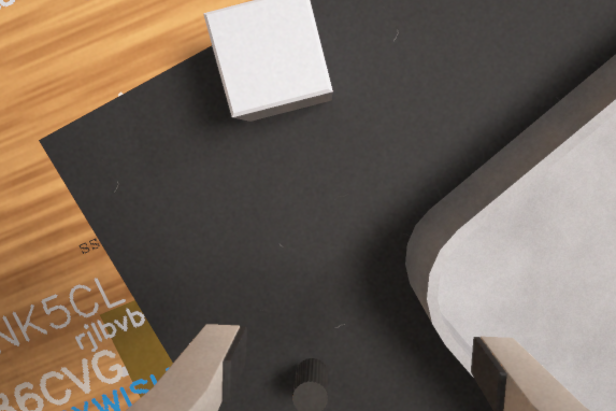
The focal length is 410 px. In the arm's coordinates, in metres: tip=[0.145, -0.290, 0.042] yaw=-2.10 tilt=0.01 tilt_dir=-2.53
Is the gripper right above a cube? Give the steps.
Cube: pixel (269, 55)
Going straight down, the gripper lands at: (345, 254)
Gap right in the picture ≈ -0.035 m
Gap up in the picture ≈ 0.087 m
Picture right, in the arm's axes = (cos(yaw), sin(yaw)) = (cos(-2.10), sin(-2.10)) = (-0.505, -0.863)
Picture up, in the arm's axes = (-sin(yaw), cos(yaw)) = (0.863, -0.505)
Move = gap right · picture right + gap up · picture up = -0.035 · (-0.505, -0.863) + 0.087 · (0.863, -0.505) = (0.093, -0.014) m
New position = tip + move = (0.145, -0.290) + (0.093, -0.014) = (0.238, -0.304) m
Distance to move = √(0.093² + (-0.014)²) = 0.094 m
Lined up (within 0.02 m)? 0.094 ≥ 0.02, so no
